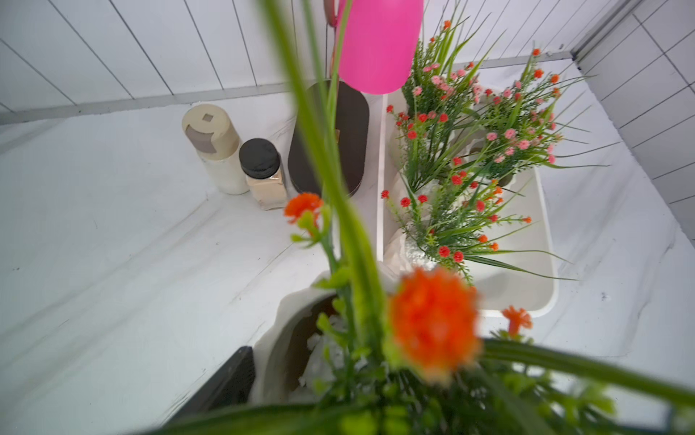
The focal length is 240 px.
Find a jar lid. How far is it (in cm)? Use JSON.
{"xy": [259, 156], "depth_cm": 27.3}
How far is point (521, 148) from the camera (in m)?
0.276
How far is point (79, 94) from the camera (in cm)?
36.8
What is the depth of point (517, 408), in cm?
6.1
